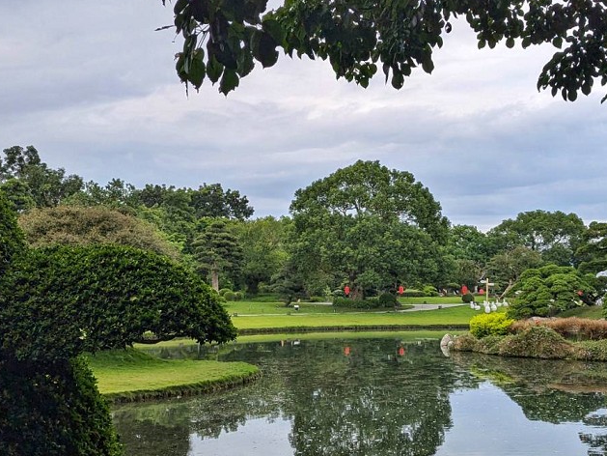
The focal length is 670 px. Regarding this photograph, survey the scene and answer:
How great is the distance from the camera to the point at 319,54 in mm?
4182

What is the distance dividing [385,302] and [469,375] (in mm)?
23888

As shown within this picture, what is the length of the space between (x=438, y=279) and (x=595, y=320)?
1760cm

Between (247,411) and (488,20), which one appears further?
(247,411)

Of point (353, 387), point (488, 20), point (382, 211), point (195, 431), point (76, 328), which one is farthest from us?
point (382, 211)

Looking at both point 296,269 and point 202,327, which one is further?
point 296,269

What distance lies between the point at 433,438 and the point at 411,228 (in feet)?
98.8

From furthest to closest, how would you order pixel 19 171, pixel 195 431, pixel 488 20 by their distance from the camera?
pixel 19 171 > pixel 195 431 > pixel 488 20

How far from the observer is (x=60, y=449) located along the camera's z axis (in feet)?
13.8

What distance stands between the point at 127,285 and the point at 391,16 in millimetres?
2270

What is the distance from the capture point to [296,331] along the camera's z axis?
101 feet

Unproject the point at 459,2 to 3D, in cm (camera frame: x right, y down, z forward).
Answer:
(102, -146, 436)

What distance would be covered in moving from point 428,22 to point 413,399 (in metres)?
10.5

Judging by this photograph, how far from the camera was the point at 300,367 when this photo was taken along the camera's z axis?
62.3 ft

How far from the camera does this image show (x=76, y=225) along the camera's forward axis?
18910mm

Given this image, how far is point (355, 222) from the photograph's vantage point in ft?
132

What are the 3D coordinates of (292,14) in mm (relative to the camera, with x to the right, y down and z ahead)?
(-56, -1323, 4267)

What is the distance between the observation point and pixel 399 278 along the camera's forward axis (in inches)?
1541

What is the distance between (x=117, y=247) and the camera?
4045mm

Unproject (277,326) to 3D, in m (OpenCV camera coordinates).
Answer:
(-1.17, 4.58, 31.43)

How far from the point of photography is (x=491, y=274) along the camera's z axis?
4775 centimetres

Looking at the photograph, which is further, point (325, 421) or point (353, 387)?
point (353, 387)

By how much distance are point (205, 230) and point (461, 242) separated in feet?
84.7
